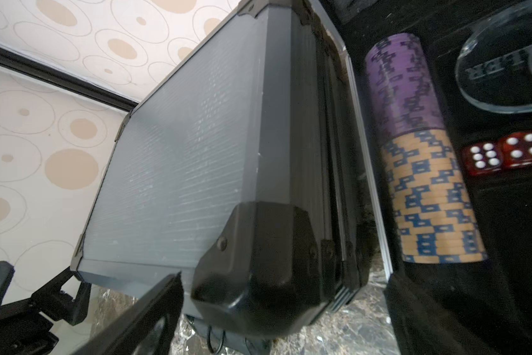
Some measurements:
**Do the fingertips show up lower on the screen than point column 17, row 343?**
No.

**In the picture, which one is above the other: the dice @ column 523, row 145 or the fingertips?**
The dice @ column 523, row 145.

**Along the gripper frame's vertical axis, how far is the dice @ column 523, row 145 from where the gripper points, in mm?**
Up by 45 mm.

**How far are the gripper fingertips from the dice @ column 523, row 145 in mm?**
142 mm.

